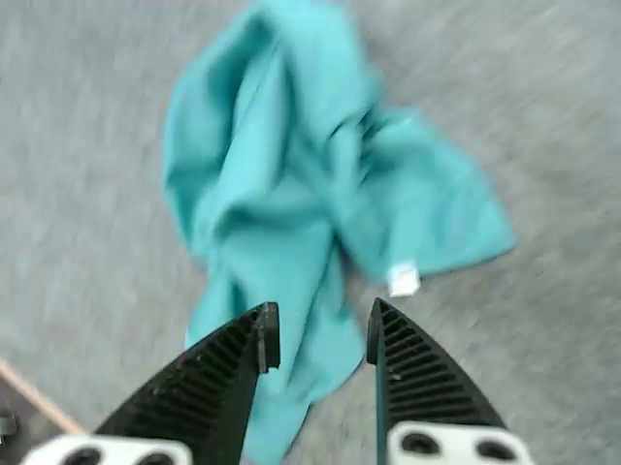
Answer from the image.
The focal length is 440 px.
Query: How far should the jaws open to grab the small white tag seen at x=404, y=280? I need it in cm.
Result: 1.7 cm
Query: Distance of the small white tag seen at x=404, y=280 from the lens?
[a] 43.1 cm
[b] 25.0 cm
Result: b
